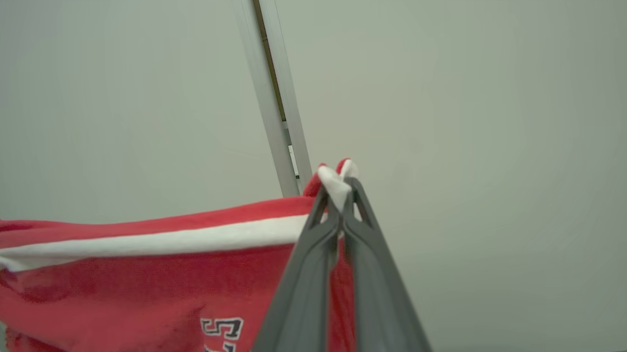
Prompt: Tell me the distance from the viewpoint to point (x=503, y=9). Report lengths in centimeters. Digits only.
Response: 46.5

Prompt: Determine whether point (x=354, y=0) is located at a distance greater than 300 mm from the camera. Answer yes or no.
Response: Yes

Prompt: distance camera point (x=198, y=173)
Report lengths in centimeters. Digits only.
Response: 68.0

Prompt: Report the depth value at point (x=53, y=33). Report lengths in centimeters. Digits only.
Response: 64.1

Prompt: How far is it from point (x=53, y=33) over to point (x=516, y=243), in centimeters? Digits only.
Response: 116.7

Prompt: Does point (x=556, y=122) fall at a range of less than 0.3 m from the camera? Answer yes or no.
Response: No

